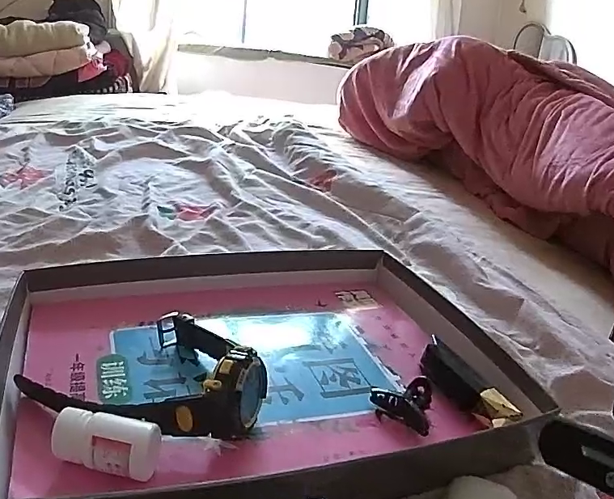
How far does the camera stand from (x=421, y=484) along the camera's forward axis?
0.725ft

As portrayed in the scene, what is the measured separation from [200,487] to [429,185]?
0.838 metres

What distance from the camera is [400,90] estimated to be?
1.031 meters

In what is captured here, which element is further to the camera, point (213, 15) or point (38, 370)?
point (213, 15)

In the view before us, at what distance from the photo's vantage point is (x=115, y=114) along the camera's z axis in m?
1.259

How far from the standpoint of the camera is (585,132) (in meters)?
0.654

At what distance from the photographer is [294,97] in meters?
3.080

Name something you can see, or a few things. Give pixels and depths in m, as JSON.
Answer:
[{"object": "black-gold case", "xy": [471, 382], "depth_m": 0.282}, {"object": "grey box lid", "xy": [6, 378], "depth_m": 0.227}, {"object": "black-yellow watch", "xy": [232, 386], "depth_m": 0.217}, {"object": "black hair clip", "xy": [402, 406], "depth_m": 0.266}, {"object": "white pill bottle", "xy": [107, 444], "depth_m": 0.187}, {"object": "pink duvet", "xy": [580, 175], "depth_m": 0.615}]

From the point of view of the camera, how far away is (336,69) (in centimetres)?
312.0

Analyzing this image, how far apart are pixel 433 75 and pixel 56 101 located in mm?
1240

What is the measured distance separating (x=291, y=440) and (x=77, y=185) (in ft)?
1.622

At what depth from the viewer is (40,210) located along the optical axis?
1.645 ft

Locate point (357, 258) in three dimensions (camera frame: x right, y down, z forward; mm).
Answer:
(45, 7, 436)

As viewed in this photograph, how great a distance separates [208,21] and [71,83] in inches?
73.77

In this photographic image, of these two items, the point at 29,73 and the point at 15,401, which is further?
the point at 29,73

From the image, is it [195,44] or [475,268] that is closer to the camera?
[475,268]

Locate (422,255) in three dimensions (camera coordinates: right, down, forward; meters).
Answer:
(0.129, 0.003, 0.547)

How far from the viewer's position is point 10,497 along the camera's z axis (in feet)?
0.550
